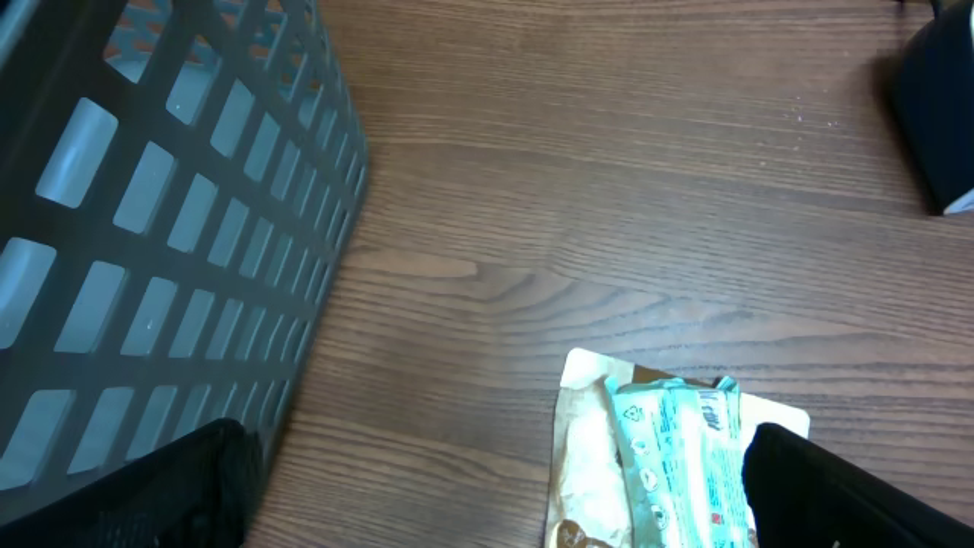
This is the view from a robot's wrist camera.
Question: Is the gap between the fingertips and the green packet smaller than 600 millimeters? Yes or no?
Answer: Yes

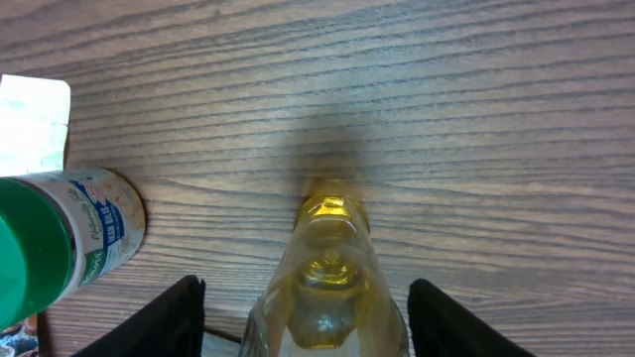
Question: Is the gap between the fingertips and the jar at (71,211) smaller than 60 millimeters? Yes or no?
Answer: No

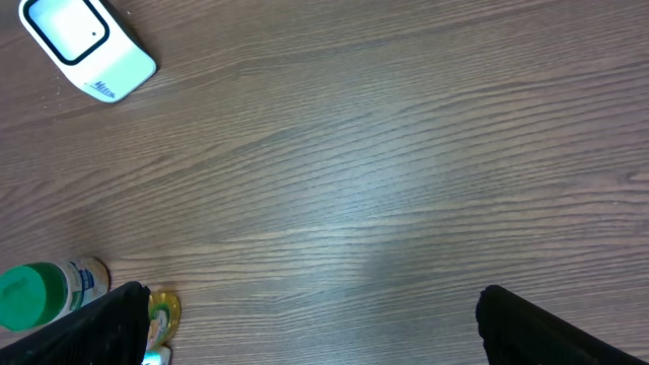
Question: Is the gap between the fingertips and the small bottle at (48,289) smaller than 650 millimeters? Yes or no?
Answer: Yes

